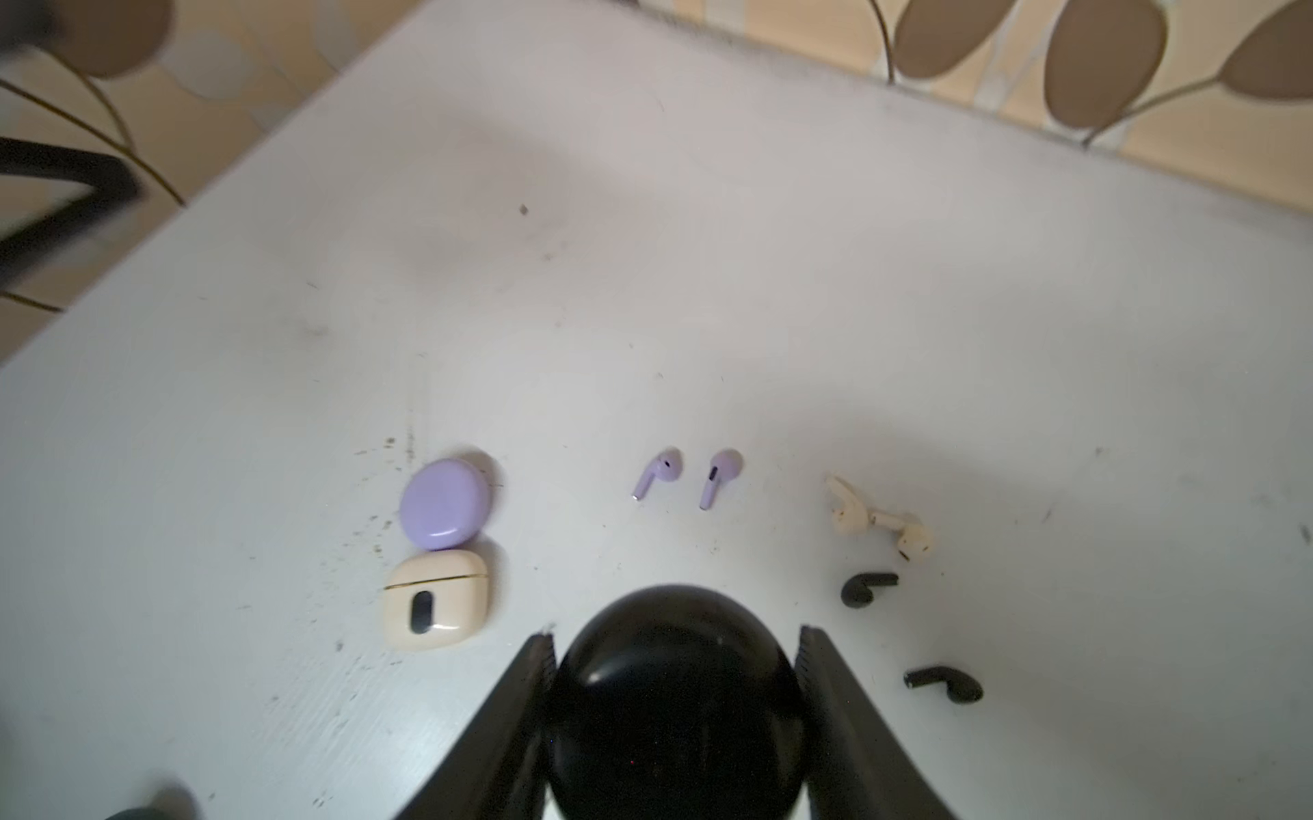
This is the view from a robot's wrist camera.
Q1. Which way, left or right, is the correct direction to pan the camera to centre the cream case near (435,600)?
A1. left

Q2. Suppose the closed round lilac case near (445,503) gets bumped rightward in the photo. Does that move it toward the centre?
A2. yes

